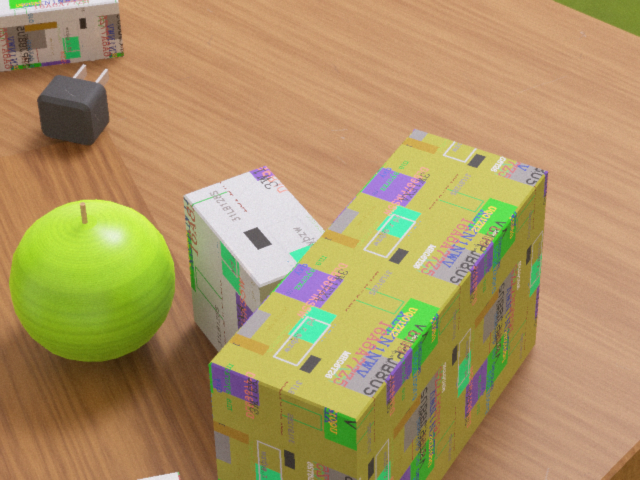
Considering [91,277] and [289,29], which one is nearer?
[91,277]

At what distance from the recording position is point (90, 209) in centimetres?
79.8

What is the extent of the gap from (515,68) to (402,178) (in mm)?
251

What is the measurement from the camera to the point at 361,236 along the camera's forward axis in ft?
2.389

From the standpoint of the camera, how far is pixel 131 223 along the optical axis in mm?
795

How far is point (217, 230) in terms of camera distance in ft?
2.532

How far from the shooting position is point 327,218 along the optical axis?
2.933 ft

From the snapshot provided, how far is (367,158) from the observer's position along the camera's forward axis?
0.930m

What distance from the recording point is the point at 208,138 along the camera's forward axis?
0.945 metres

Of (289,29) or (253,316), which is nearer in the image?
(253,316)

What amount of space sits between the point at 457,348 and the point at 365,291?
0.160 feet

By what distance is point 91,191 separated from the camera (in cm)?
91.3

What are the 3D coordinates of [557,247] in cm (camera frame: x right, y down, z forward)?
(11.3, 0.4, 87.4)

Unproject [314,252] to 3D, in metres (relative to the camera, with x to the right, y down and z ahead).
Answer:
(-0.002, 0.005, 0.721)

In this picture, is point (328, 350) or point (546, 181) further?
point (546, 181)

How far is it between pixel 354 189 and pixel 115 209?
0.153 metres
